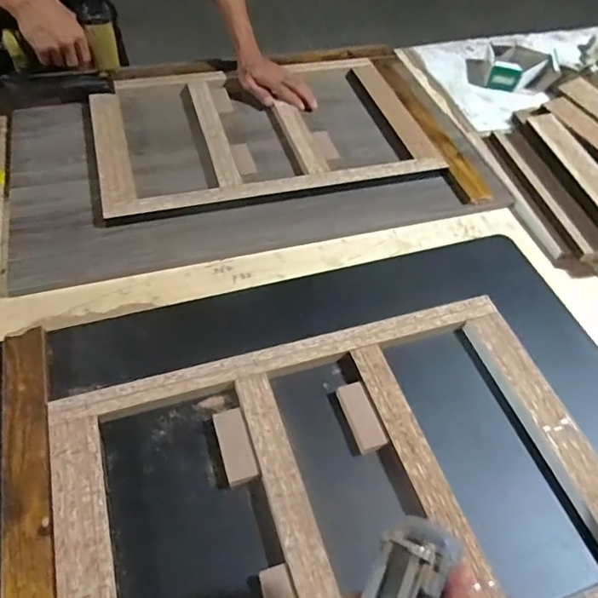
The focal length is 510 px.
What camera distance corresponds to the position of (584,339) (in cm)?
70.3

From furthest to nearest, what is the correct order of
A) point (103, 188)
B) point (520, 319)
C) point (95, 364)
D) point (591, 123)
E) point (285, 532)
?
point (591, 123) > point (103, 188) > point (520, 319) > point (95, 364) > point (285, 532)

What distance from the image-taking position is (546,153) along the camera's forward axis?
869 millimetres

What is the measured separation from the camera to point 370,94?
1.018m

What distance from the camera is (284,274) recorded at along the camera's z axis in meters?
0.754

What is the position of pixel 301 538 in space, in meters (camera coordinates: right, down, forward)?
(0.003, 0.233, 0.497)

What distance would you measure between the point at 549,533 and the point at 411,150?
62.8 centimetres

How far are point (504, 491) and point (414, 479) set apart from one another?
118mm

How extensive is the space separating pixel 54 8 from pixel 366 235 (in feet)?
2.015

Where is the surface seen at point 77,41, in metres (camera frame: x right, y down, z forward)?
(-0.364, -0.423, 0.839)

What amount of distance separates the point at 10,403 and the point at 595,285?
81.7cm

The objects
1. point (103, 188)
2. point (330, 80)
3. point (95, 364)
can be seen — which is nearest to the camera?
point (95, 364)

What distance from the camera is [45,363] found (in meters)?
0.606

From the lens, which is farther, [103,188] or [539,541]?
[103,188]

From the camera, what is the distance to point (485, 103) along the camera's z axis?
1.062 meters

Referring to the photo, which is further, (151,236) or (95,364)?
(151,236)

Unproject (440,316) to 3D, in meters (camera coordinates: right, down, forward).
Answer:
(0.187, 0.023, 0.675)

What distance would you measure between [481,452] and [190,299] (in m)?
0.426

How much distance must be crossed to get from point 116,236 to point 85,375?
231 mm

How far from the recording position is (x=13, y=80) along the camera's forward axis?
89.5 centimetres

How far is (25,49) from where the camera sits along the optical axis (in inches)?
33.33

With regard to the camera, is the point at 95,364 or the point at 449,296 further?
the point at 449,296

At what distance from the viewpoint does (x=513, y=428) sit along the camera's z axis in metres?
0.608
